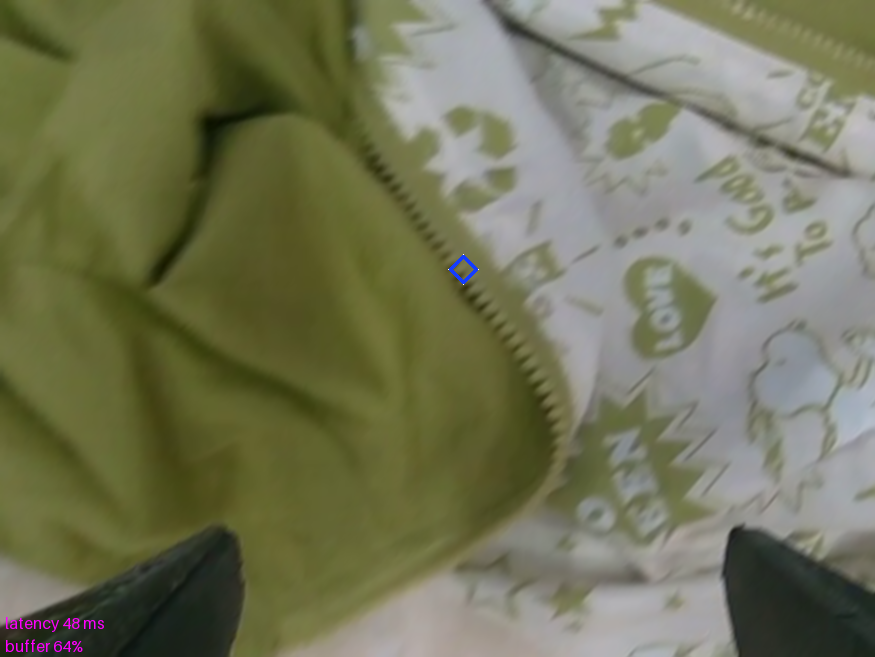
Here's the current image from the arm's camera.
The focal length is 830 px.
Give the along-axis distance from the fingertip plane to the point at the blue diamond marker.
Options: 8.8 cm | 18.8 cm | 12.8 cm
8.8 cm

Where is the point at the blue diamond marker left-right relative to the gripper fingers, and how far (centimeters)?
Left: 0.7 cm

